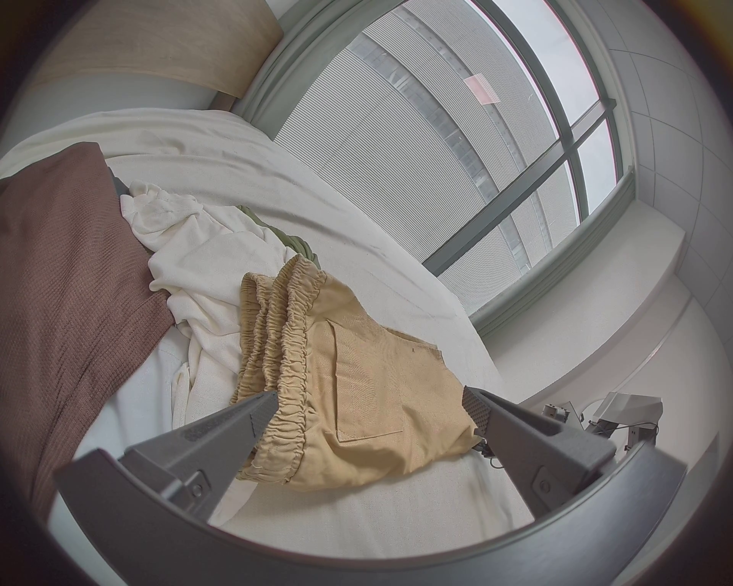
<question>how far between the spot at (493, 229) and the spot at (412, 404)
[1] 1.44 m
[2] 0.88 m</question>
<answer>1</answer>
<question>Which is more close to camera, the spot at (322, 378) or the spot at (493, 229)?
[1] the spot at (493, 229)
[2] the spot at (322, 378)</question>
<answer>2</answer>
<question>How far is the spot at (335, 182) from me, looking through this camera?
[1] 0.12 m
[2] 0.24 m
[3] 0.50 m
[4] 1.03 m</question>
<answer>4</answer>
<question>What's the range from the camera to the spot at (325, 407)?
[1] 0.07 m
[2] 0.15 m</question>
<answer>2</answer>
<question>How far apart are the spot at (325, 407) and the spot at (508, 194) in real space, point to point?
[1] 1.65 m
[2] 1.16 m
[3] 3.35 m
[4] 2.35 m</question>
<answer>1</answer>
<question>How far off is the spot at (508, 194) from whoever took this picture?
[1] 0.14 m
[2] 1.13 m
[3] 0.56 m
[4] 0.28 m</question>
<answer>2</answer>
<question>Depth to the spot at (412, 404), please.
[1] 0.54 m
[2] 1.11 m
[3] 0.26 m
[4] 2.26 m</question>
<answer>3</answer>
